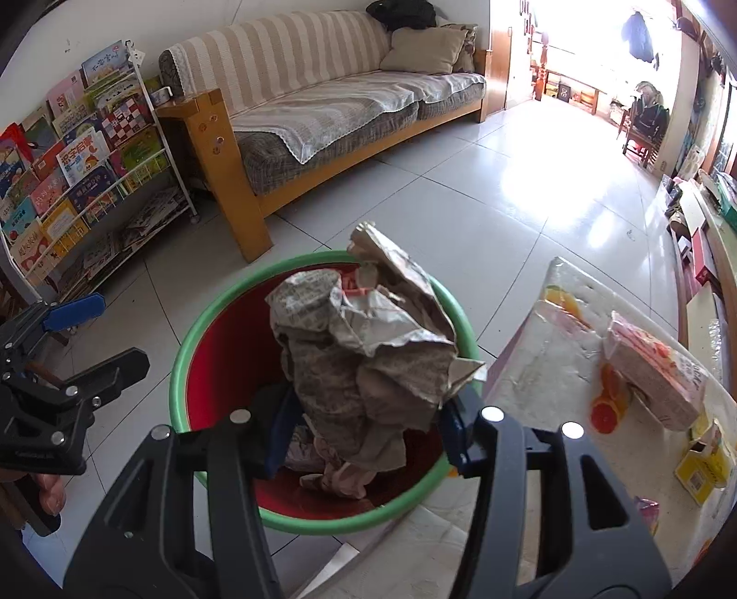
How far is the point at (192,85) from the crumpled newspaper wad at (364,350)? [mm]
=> 1317
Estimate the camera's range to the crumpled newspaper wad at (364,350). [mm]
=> 80
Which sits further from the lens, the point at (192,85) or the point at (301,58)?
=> point at (301,58)
